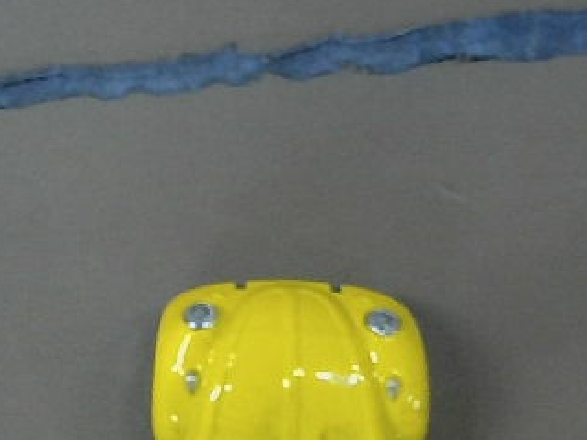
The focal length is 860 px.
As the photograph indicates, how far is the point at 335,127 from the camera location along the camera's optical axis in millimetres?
169

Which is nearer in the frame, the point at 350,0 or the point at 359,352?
the point at 359,352

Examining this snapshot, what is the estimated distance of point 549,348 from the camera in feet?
0.572

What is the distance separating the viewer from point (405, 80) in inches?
6.61

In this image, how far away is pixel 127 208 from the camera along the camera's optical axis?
170 millimetres

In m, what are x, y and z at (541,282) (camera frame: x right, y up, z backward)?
(0.048, -0.012, -0.173)

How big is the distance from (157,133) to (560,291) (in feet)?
0.278

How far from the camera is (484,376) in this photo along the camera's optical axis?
0.175 meters

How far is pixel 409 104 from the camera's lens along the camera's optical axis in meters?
0.168

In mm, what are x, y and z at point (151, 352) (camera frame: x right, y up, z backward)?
(-28, -26, -173)

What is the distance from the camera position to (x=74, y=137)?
168 mm

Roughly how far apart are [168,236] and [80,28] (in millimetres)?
45

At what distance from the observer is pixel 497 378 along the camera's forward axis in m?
0.175

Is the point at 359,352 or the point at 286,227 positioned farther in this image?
the point at 286,227

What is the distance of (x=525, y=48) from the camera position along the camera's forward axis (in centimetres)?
16.8

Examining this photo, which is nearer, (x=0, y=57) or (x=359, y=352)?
(x=359, y=352)

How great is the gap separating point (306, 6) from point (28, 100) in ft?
0.192

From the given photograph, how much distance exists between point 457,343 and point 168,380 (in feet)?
0.197

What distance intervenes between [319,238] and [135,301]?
39 millimetres

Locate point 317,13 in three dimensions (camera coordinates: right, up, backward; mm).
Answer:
(5, 40, -166)

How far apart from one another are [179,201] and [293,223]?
0.023 metres
